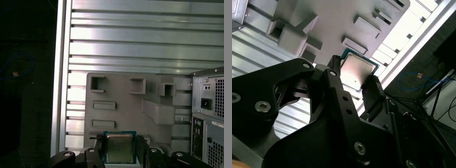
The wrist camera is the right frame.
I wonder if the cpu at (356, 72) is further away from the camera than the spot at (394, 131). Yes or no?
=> yes
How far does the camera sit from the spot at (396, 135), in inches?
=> Around 3.3 inches.
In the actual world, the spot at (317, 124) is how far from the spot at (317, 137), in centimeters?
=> About 0.7 centimeters.
